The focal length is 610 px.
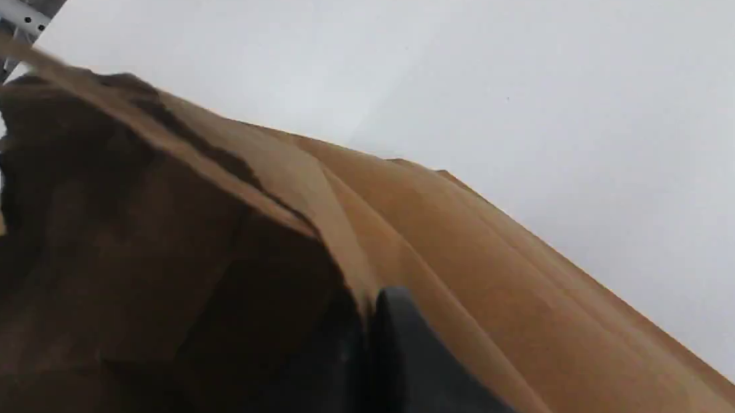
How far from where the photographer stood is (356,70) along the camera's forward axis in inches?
20.22

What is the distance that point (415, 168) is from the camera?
1.414 ft

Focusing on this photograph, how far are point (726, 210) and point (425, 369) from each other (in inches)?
12.13

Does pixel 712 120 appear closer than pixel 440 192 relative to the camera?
Yes

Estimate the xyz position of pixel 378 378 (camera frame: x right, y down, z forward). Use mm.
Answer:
(2, 29, 103)

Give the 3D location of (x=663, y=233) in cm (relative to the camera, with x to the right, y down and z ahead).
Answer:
(16.6, 1.5, 34.3)

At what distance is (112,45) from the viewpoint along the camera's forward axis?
0.756m

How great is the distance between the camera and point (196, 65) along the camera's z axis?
2.105 ft

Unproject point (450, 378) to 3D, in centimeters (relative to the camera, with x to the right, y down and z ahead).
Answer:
(1.1, 2.3, 8.2)

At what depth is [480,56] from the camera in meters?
0.449

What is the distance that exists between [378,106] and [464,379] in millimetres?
419

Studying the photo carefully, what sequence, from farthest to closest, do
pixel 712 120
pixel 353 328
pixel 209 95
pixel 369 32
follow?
pixel 209 95 → pixel 369 32 → pixel 712 120 → pixel 353 328

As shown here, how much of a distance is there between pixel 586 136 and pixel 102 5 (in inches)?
26.95

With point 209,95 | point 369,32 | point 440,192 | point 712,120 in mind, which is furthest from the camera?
point 209,95

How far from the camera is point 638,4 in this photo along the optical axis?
393 mm

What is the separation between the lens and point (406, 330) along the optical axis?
0.096m

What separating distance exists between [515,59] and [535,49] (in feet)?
0.050

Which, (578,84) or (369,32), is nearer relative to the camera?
(578,84)

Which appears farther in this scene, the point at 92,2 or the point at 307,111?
the point at 92,2

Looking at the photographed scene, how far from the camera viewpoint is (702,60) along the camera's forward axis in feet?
1.182

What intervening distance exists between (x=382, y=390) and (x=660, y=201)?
0.988 feet

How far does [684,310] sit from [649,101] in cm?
12.7

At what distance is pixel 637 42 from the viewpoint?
0.386m
